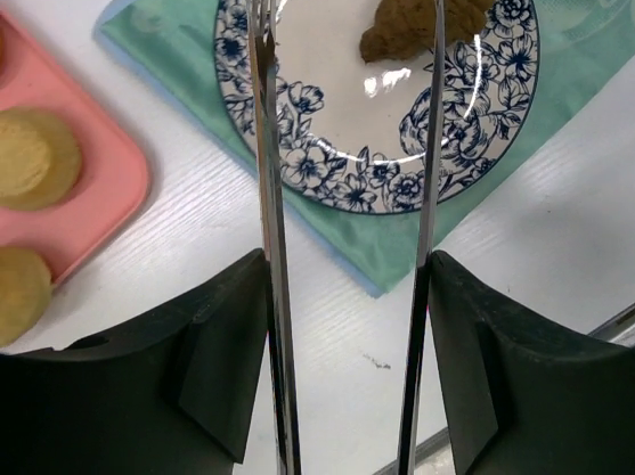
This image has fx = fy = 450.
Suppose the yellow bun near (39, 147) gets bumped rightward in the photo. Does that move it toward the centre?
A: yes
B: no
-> A: yes
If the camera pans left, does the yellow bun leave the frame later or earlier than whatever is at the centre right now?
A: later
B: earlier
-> A: later
